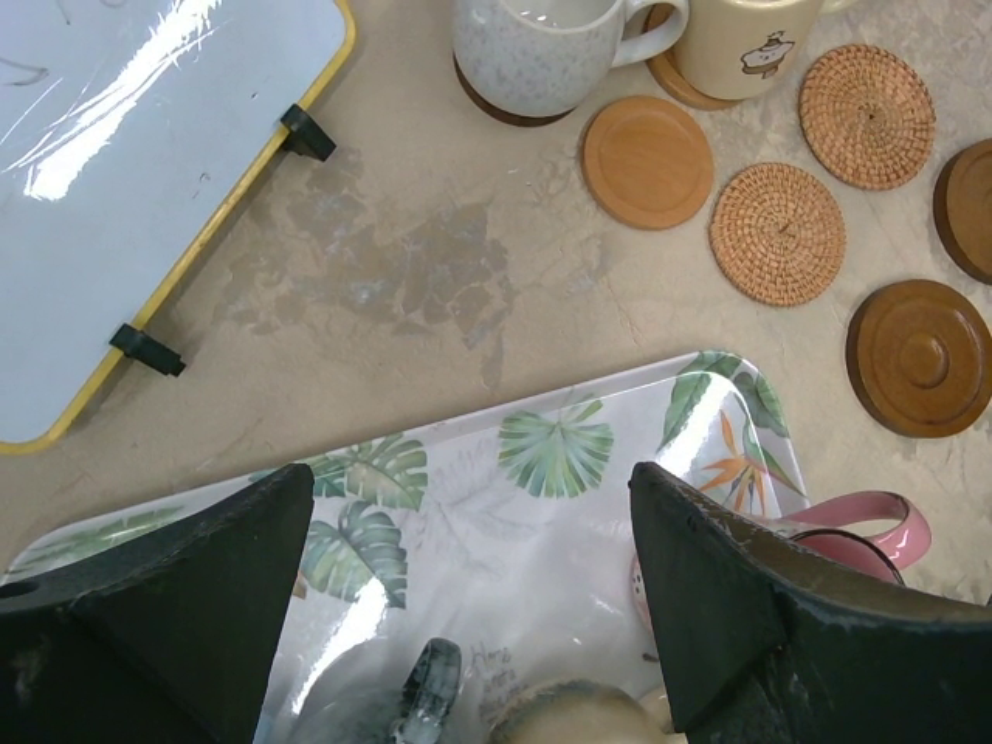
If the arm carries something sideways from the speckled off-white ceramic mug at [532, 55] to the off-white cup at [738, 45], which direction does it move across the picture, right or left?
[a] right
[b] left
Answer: [a]
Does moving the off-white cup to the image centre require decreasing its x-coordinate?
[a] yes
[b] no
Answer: [a]
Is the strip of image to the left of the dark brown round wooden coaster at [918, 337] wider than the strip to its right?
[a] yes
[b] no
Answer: [a]
